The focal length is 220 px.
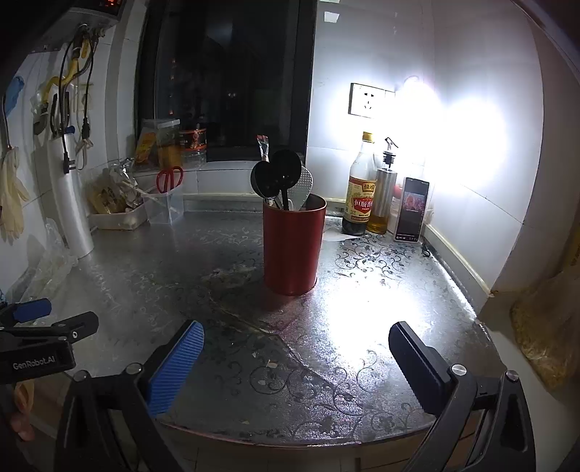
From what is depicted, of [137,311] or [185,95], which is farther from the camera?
[185,95]

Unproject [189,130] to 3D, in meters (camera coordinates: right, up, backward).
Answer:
(-0.281, 0.336, -0.487)

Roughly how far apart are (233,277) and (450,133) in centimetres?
58.0

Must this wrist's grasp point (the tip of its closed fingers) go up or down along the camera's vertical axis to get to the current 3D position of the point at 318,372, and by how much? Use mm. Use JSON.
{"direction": "down", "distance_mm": 98}

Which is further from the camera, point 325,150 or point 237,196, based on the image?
point 237,196

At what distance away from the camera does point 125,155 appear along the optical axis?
1.727 feet

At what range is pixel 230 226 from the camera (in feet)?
1.713

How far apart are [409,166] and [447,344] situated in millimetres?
467

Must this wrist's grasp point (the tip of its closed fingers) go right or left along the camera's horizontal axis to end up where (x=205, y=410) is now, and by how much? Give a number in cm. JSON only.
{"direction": "left", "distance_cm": 9.3}

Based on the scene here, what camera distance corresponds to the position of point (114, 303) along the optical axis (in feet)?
0.910

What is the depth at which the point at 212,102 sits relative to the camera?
553 mm

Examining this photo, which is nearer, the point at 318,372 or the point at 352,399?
the point at 352,399

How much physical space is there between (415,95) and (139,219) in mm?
789

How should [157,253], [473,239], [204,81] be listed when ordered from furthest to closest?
[204,81], [157,253], [473,239]

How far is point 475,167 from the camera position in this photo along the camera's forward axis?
1.029 feet

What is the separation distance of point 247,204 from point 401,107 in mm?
486

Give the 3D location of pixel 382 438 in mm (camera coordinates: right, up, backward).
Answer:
(90, -187, -157)

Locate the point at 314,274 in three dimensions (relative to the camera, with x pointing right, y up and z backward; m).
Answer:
(0.031, -0.030, -0.341)

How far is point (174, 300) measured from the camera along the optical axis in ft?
1.003

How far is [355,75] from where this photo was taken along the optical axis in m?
0.395

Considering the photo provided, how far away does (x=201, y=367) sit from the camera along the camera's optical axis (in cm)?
22.2

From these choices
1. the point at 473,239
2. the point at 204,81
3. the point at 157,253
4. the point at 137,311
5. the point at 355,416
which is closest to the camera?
the point at 355,416

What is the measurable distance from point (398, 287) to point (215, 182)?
20.23 inches

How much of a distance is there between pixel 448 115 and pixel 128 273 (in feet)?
2.607

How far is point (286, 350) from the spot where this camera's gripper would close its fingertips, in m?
0.150

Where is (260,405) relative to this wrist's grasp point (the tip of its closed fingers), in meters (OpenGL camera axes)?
(-0.035, -0.120, -0.063)

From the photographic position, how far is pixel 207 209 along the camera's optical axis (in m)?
0.588
